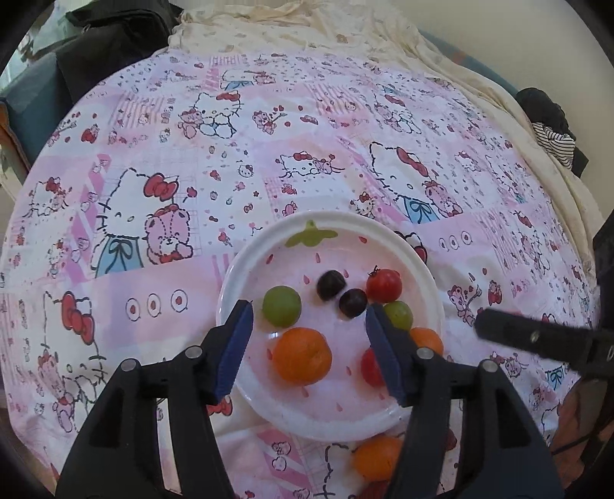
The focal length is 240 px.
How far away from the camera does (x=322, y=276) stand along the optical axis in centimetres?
20.6

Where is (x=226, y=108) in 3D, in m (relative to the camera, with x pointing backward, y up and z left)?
(-0.295, 0.207, 0.123)

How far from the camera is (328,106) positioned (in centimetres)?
33.7

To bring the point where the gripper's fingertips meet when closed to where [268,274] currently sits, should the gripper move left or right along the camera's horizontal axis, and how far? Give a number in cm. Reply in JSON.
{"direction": "left", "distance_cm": 3.3}

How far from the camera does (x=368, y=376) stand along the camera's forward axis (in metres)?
0.16

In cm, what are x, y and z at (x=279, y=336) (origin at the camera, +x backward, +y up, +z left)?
(-17.7, -7.2, 2.4)

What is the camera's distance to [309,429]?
0.415ft

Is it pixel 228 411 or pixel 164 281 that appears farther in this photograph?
pixel 164 281

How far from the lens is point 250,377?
14.1cm

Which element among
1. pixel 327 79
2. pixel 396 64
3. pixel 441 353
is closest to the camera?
pixel 441 353

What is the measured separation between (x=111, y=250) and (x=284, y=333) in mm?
166

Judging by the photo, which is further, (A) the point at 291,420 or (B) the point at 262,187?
(B) the point at 262,187

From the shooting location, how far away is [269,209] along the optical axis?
8.53 inches

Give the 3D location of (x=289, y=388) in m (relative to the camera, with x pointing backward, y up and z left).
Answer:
(-0.156, -0.107, 0.015)

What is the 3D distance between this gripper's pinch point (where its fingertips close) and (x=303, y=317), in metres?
0.07

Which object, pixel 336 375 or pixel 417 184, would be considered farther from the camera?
pixel 417 184

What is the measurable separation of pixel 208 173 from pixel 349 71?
0.48 metres

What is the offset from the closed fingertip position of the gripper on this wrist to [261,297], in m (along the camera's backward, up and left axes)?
(-0.054, -0.006, 0.038)

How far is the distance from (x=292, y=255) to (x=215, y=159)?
0.14m

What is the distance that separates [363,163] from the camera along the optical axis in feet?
0.92

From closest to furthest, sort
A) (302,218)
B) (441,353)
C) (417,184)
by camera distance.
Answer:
1. (441,353)
2. (302,218)
3. (417,184)

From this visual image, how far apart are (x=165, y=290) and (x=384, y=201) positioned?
22.4cm

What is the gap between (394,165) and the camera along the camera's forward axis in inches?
11.43

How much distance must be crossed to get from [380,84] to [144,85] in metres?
0.50

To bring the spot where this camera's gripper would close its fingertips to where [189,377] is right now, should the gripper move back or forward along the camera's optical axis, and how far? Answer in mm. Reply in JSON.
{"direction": "back", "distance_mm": 70}

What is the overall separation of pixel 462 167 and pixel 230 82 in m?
0.44

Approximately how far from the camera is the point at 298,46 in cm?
56.0
